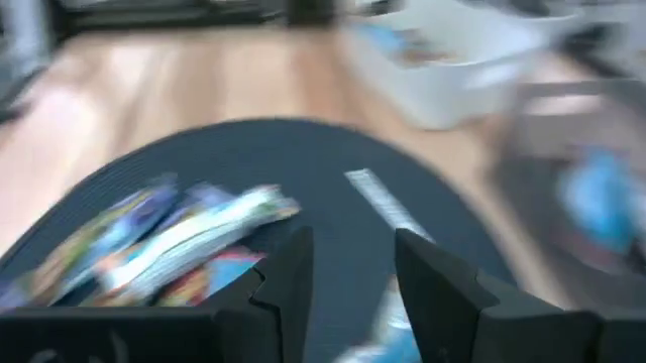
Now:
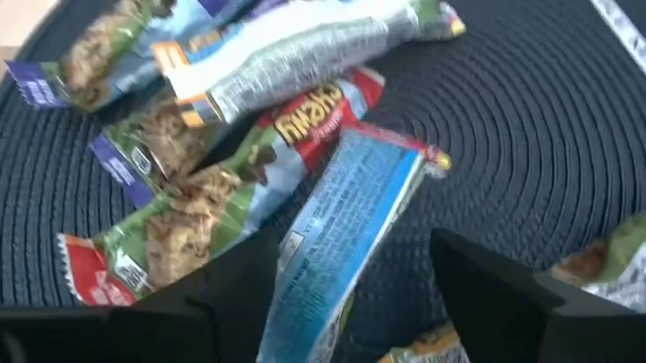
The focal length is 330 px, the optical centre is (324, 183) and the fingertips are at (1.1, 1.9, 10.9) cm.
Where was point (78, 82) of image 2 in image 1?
[41, 289]
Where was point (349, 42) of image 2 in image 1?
[218, 237]
